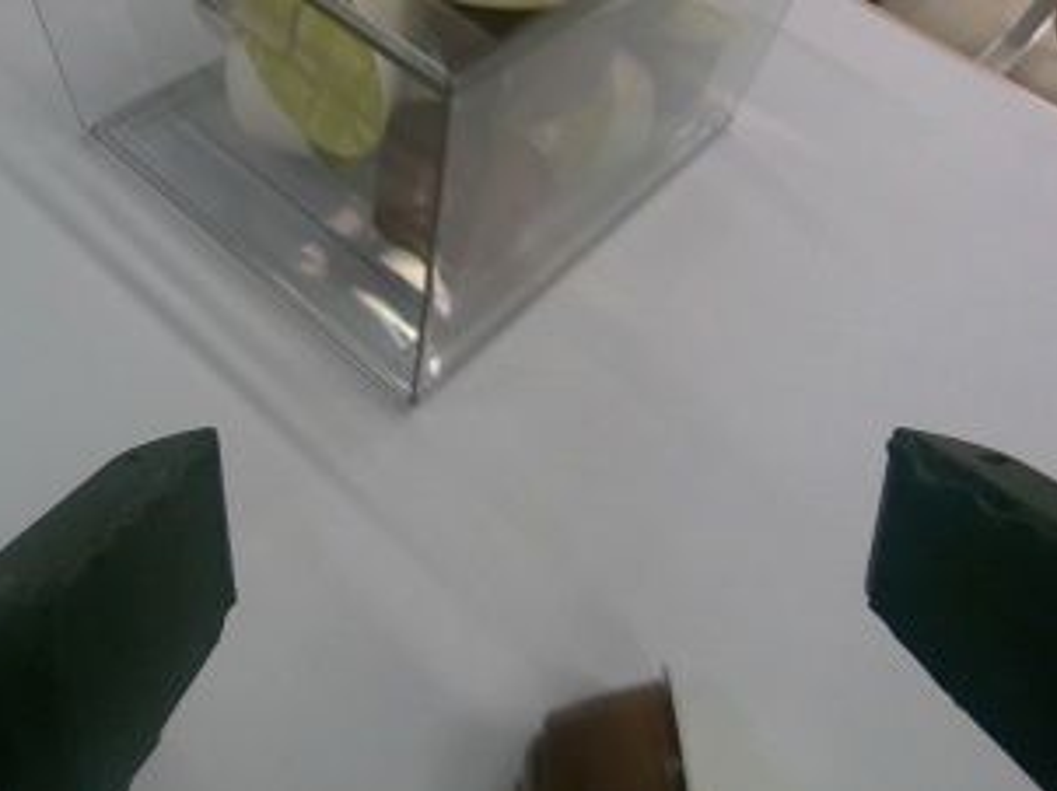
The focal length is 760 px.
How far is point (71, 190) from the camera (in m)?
0.245
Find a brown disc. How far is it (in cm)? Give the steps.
Location: (603, 768)
Edge pixels: (526, 759), (680, 759)
Size in pixels = 680 − 526 = 154 px
Physical size ≈ 3.1 cm
Depth = focal length × physical size ÷ size in pixels = 760 × 3.1 ÷ 154 = 15.3 cm
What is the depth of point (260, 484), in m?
0.206
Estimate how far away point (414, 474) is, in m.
0.214
